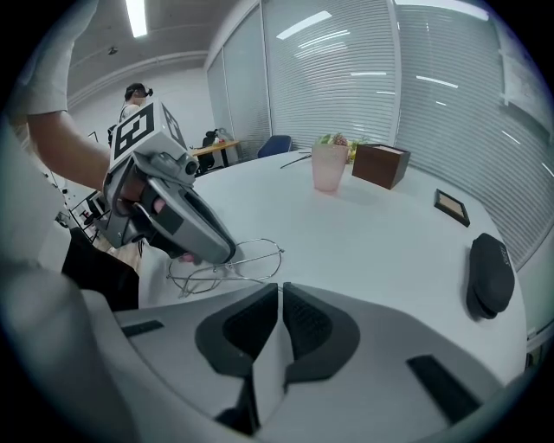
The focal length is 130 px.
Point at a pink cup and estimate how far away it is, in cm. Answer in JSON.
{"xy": [327, 157], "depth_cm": 23.3}
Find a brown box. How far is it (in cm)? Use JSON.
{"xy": [382, 165], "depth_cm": 27.9}
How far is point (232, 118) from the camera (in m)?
1.790
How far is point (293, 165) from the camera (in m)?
0.476
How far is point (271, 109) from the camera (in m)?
1.079
